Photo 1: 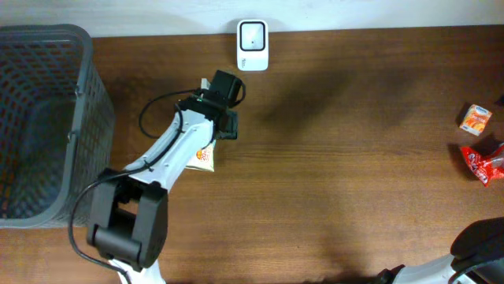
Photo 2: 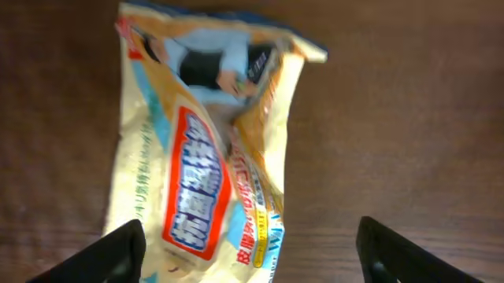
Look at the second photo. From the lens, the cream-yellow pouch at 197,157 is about 14.2 centimetres away.
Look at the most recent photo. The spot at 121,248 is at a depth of 7.8 centimetres.
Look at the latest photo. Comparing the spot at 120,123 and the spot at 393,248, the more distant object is the spot at 120,123.
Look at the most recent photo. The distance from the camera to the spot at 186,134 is 14.4 centimetres.
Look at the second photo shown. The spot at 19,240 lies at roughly 21.3 centimetres from the camera.
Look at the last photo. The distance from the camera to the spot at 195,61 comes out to 14.3 centimetres.
